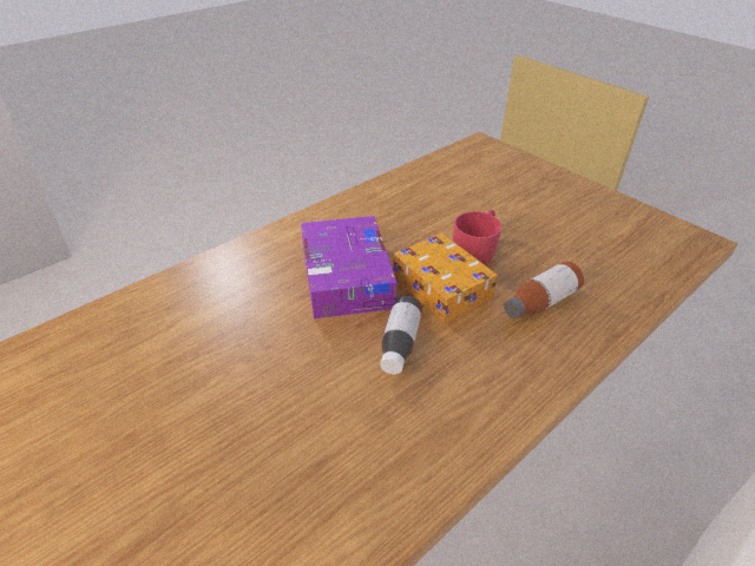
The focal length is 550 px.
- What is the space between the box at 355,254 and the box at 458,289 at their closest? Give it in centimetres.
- About 1.2 cm.
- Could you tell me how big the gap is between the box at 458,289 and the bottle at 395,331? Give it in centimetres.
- About 2.4 cm.
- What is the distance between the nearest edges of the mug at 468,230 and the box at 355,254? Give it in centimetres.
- About 12.5 cm.
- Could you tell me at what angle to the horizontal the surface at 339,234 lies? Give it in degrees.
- About 0°.
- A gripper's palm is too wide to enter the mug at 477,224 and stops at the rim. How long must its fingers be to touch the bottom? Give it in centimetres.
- About 5.6 cm.
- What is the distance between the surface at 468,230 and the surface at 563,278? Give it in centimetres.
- About 19.9 cm.
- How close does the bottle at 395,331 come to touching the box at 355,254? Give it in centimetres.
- About 1.2 cm.
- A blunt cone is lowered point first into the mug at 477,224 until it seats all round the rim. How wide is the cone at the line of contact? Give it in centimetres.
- About 7.4 cm.
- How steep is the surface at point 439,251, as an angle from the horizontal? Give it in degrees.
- About 0°.
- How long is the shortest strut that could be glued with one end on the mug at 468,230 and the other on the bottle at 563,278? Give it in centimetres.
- About 9.0 cm.
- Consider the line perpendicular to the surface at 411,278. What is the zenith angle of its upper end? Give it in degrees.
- About 89°.
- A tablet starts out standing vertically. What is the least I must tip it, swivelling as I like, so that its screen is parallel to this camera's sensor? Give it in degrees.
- About 41°.
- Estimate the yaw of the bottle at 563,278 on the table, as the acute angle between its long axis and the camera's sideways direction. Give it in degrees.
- About 36°.
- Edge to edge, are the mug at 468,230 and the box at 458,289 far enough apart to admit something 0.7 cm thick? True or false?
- True.
